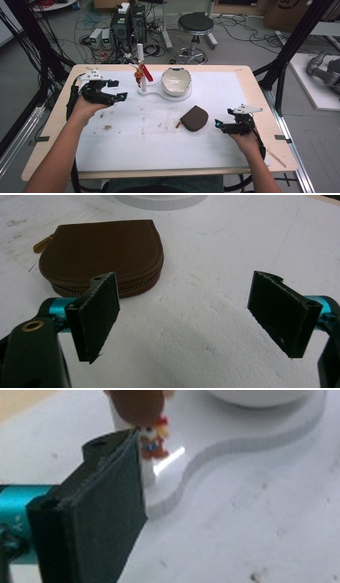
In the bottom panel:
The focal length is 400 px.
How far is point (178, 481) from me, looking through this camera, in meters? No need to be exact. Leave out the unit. 0.29
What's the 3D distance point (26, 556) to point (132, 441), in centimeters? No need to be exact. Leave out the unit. 3
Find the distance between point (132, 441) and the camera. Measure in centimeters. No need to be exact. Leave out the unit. 10
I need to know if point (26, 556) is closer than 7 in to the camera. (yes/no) Yes.
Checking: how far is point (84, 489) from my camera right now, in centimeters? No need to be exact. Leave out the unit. 8
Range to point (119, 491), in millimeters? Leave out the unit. 92
